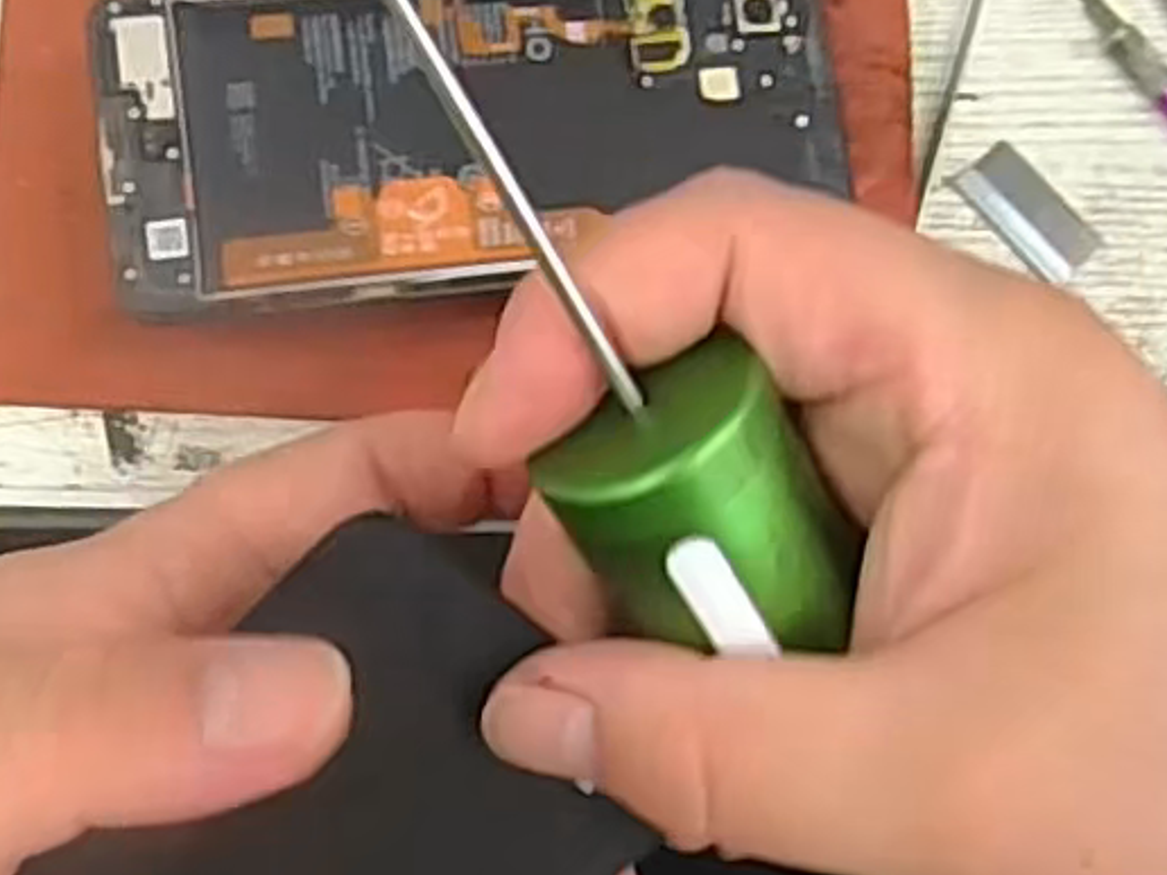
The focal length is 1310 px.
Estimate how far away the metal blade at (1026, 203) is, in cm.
34.2
